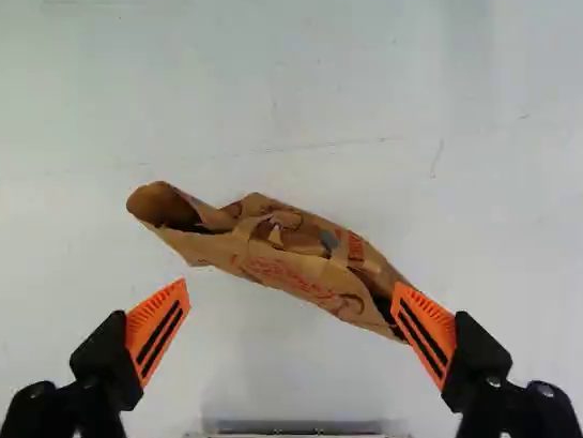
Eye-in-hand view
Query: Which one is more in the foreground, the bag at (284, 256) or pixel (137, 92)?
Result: the bag at (284, 256)
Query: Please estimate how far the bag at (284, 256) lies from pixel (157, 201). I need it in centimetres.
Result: 16.0cm
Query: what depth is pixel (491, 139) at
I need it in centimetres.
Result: 58.2cm
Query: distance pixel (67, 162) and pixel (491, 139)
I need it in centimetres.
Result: 95.8cm
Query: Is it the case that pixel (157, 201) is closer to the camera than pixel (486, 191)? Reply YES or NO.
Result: YES
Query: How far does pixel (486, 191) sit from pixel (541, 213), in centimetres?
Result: 15.3cm
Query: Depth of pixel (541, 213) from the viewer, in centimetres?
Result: 59.8cm
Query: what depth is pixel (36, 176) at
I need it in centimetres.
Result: 58.5cm
